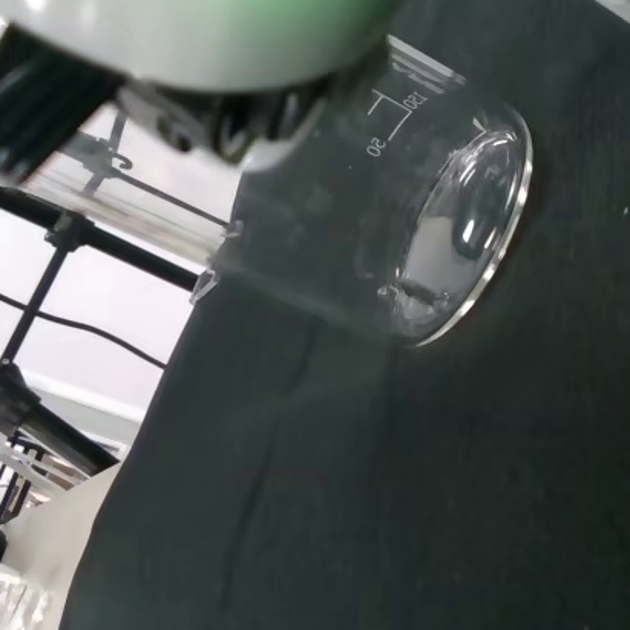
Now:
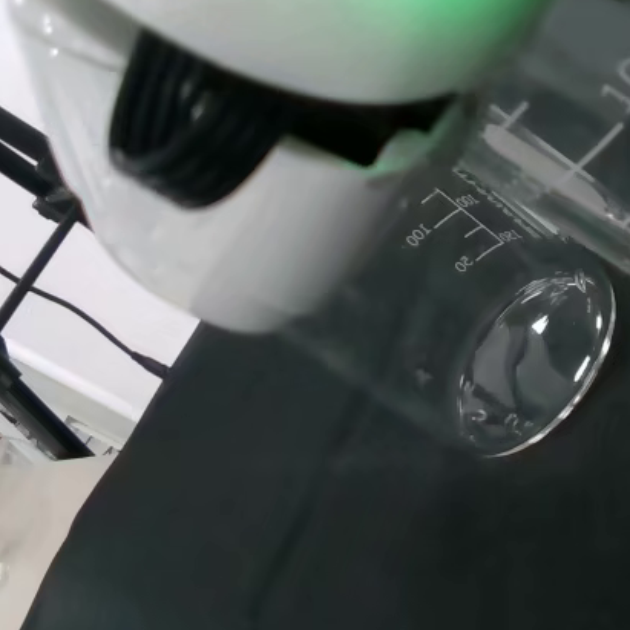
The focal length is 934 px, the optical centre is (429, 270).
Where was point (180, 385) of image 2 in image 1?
[177, 371]
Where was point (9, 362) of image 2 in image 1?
[28, 389]
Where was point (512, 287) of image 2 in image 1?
[433, 164]
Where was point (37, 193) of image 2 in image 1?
[47, 226]
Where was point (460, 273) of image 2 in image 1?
[372, 158]
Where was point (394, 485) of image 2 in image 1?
[344, 403]
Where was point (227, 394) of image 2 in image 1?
[212, 367]
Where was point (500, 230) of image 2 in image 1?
[404, 96]
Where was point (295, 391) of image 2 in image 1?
[265, 344]
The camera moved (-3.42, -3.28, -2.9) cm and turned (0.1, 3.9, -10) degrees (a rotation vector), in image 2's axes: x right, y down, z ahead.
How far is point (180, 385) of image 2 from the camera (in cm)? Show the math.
Match in image 1: (177, 371)
Lens distortion: small
With the camera's turn undone = (177, 371) rotated by (-0.1, -3.9, 10) degrees = (93, 323)
Shift in x = 93 − 180 = -87 px
Pixels from centre = 93 − 429 = -336 px
Depth = (focal length × move right − pixels from centre × move ahead) ÷ shift = (934 × (-3.42) − (-336) × (-2.9)) ÷ (-87) = (-3194.28 − 974.4) ÷ (-87) = -4168.68 ÷ (-87) = 47.9 cm
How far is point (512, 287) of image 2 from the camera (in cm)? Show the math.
Match in image 1: (433, 164)
Lens distortion: small
With the camera's turn undone = (433, 164) rotated by (-0.1, -3.9, 10) degrees = (388, 162)
Shift in y = 162 − 287 = -125 px
Pixels from centre = 162 − 270 = -108 px
Depth = (focal length × move down − pixels from centre × move ahead) ÷ shift = (934 × (-3.28) − (-108) × (-2.9)) ÷ (-125) = (-3063.52 − 313.2) ÷ (-125) = -3376.72 ÷ (-125) = 27.0 cm
